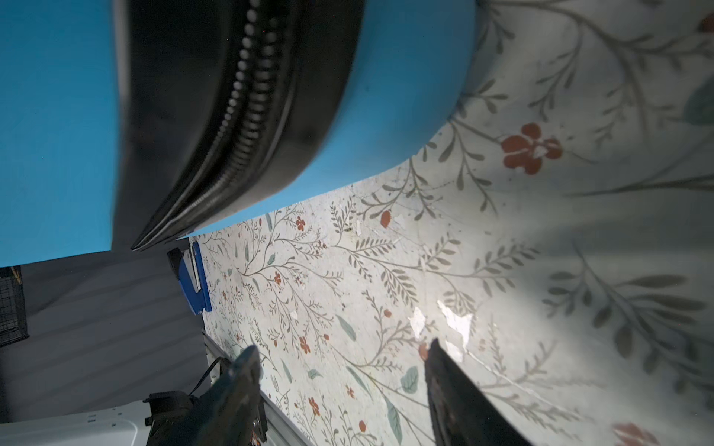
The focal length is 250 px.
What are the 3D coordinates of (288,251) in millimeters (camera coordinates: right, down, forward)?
(-59, 33, 261)

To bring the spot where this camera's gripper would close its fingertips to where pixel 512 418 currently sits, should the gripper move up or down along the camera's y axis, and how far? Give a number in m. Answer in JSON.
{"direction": "down", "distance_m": 0.039}

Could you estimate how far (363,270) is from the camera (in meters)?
0.180

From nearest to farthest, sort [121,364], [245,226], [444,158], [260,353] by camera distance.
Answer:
1. [444,158]
2. [245,226]
3. [260,353]
4. [121,364]

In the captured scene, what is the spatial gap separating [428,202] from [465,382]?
82mm

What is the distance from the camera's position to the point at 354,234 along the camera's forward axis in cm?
18.2

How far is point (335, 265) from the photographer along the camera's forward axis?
0.668ft

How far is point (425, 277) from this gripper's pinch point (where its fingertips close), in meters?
0.070

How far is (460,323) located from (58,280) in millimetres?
788

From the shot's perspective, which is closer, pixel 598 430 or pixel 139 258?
pixel 598 430

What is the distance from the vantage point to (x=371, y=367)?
0.617ft

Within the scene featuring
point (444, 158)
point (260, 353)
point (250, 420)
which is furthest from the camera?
point (260, 353)

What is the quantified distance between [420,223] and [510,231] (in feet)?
0.145

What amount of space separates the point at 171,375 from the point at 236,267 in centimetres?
49.4

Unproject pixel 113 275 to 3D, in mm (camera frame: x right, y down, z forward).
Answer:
(-547, 130, 592)

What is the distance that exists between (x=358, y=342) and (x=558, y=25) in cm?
20.0

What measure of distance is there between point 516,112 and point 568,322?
0.263ft

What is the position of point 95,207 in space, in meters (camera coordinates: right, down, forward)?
(-0.078, -0.003, 0.078)

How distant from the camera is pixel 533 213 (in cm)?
10.1

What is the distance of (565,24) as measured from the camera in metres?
0.087

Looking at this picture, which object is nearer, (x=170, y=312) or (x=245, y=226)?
(x=245, y=226)

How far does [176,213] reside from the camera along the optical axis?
0.084 m

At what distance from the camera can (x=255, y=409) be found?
0.081 metres

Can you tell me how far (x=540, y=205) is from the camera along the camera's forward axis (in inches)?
3.90

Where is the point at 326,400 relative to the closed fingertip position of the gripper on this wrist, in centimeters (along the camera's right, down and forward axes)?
(-1.7, 11.8, 15.2)

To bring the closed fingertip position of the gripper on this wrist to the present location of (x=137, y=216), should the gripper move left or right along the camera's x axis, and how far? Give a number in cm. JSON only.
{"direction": "left", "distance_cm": 7.0}
